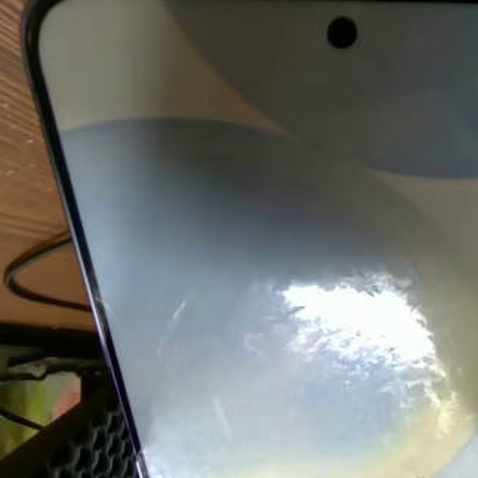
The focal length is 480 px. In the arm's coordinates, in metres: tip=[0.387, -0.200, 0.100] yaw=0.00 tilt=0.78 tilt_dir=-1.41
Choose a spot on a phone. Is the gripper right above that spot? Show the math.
Phone: pixel (339, 147)
Spot straight below the gripper: (301, 415)
Gap right in the image ≈ 0.010 m
Gap up in the image ≈ 0.046 m
Image right, in the arm's axes = (cos(yaw), sin(yaw)) = (cos(0.00), sin(0.00)) = (1.000, 0.000)
Image up, in the arm's axes = (-sin(yaw), cos(yaw)) = (0.000, 1.000)
Move = gap right × image right + gap up × image up = 0.010 × (1.000, 0.000) + 0.046 × (0.000, 1.000) = (0.010, 0.046) m
Goal = tip + move = (0.387, -0.200) + (0.010, 0.046) = (0.397, -0.154) m
Length of the move = √(0.010² + 0.046²) = 0.047 m
Lined up (within 0.02 m)? 0.047 ≥ 0.02, so no
